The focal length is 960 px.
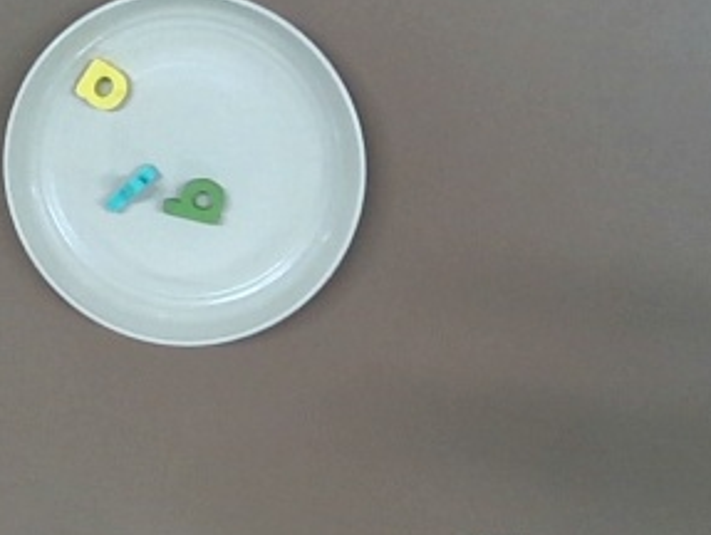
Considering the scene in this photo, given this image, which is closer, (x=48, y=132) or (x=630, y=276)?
(x=48, y=132)

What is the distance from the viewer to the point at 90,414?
1.902 feet

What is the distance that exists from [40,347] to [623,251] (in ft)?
1.139

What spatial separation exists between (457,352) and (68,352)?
23.2cm

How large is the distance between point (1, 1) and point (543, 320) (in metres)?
0.360

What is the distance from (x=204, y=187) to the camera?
53.6 cm

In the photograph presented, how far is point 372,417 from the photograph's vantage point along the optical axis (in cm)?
58.8

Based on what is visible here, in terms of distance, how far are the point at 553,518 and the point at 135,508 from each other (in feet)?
0.850

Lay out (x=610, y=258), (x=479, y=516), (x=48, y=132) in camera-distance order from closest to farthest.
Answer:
1. (x=48, y=132)
2. (x=610, y=258)
3. (x=479, y=516)

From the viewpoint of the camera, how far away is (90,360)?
1.870 ft

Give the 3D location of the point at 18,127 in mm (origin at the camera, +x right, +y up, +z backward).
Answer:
(-184, 76, -505)

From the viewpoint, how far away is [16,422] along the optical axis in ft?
1.899

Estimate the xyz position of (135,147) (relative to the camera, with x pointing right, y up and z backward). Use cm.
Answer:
(-12.5, 6.8, -53.1)

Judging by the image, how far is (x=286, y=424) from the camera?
0.587m

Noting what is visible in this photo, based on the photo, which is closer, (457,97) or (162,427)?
(457,97)

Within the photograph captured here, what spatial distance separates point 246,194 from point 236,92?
0.190 ft

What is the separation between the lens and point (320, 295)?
22.24 inches

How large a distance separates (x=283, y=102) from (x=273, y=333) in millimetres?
137

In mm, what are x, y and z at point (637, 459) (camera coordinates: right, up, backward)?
(168, -115, -605)

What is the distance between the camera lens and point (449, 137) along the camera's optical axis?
54.5 centimetres

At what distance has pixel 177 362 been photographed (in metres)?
0.573

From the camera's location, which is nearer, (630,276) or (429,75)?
(429,75)

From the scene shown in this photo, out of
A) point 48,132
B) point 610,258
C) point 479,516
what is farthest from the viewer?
point 479,516
